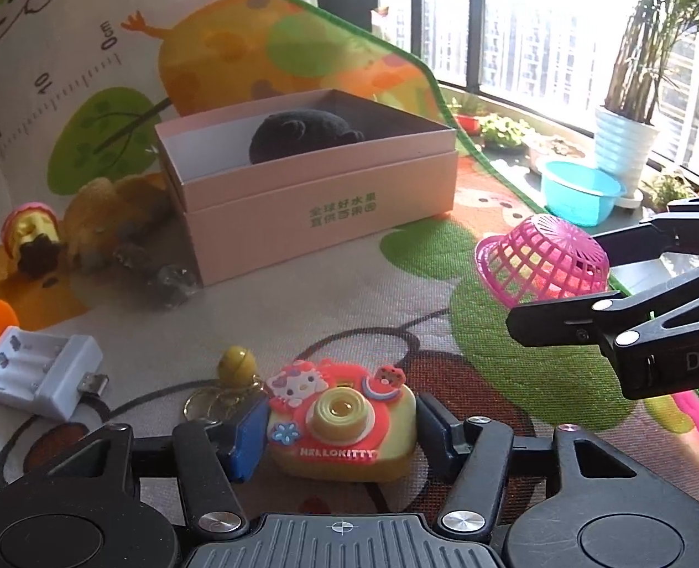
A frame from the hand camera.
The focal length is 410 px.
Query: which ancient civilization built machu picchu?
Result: the inca
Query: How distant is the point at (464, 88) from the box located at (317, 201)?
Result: roughly 2.894 m
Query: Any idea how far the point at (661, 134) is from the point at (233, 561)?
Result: roughly 2.361 m
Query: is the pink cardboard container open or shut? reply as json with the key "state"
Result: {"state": "open"}
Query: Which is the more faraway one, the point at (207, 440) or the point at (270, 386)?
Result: the point at (270, 386)
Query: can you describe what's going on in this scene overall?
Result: a gripper is holding a small yellow and red hello kitty toy camera over a colorful cartoon-patterned mat. around it there's a pink cardboard box with something dark inside, a white charger-looking gadget and a few small toys, while another black gripper on the right is by a pink mesh basket. potted plants and a blue tub sit by a bright window in the background.
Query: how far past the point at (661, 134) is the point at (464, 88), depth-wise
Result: roughly 1.097 m
